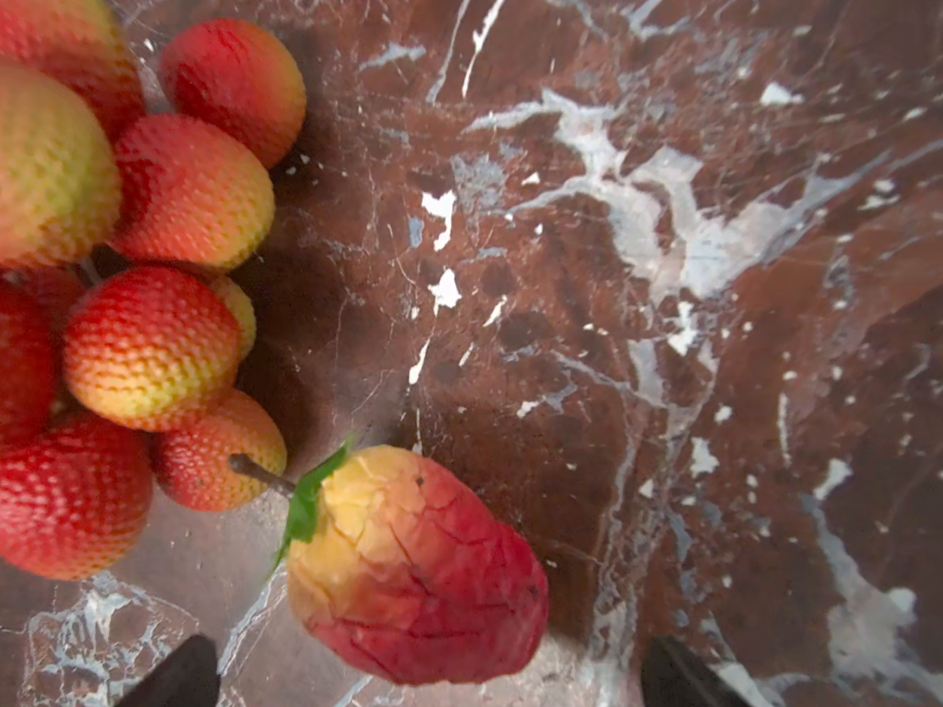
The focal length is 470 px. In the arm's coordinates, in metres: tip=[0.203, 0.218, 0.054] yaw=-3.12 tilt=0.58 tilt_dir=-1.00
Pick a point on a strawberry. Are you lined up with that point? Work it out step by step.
Strawberry: pixel (418, 570)
Where the gripper would land: (430, 638)
Offset right in the image ~ -0.001 m
Offset up in the image ~ 0.015 m
Image right, in the arm's axes = (cos(yaw), sin(yaw)) = (cos(-3.12), sin(-3.12)) = (-1.000, -0.022)
Image up, in the arm's axes = (-sin(yaw), cos(yaw)) = (0.022, -1.000)
Move = offset right * image right + offset up * image up = -0.001 * (-1.000, -0.022) + 0.015 * (0.022, -1.000) = (0.001, -0.015) m
New position = tip + move = (0.203, 0.218) + (0.001, -0.015) = (0.204, 0.203) m
Distance to move = sqrt(0.001**2 + (-0.015)**2) = 0.015 m
Lined up (within 0.02 m)? 0.015 < 0.02, so yes
